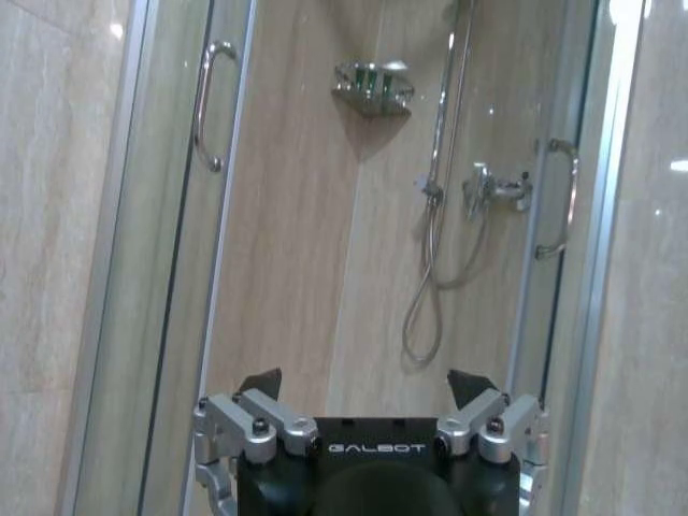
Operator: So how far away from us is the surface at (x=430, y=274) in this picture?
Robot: about 1185 millimetres
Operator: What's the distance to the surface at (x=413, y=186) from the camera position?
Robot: about 1285 millimetres
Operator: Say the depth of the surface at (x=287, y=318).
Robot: about 1261 millimetres
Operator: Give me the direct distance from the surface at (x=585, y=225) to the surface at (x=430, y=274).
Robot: about 447 millimetres
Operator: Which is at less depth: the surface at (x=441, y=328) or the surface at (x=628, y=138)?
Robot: the surface at (x=628, y=138)
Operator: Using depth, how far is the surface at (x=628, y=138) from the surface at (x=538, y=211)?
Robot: about 491 millimetres
